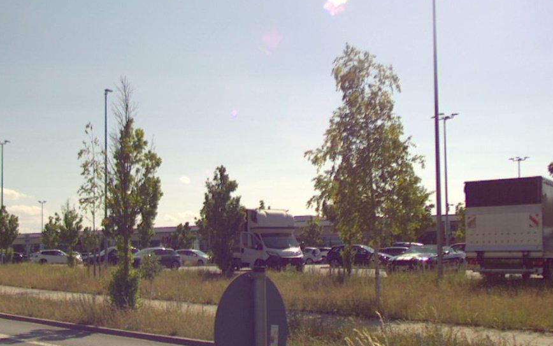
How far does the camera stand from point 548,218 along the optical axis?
2133 centimetres

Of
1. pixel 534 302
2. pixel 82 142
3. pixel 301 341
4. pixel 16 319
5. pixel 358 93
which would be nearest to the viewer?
pixel 301 341

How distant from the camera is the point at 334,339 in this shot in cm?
1198

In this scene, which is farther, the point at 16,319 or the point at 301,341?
the point at 16,319

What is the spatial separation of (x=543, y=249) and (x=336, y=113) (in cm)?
797

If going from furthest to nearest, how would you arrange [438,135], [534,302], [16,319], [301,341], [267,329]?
[438,135] → [534,302] → [16,319] → [267,329] → [301,341]

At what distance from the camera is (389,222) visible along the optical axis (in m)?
17.4

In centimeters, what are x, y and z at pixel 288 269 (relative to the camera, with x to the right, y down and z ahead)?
(45, 376, 2558)

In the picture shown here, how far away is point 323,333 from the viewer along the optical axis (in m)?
12.2

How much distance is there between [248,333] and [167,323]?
179 cm

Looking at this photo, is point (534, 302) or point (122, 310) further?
point (534, 302)

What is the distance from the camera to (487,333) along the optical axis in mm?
13048

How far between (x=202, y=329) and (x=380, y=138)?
7894mm

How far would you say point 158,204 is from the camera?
14.4 metres

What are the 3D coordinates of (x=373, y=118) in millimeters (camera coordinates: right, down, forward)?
(2547, -1417, 18153)

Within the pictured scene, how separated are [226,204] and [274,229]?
8.50 ft

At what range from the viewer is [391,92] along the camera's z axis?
60.6 feet

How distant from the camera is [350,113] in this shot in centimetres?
1890

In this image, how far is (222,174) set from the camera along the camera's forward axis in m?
29.7

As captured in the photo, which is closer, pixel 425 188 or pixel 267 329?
pixel 267 329

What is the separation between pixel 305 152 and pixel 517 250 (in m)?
7.80

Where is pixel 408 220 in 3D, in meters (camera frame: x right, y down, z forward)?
(3.36, 1.23, 17.39)

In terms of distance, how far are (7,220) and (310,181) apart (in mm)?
37320
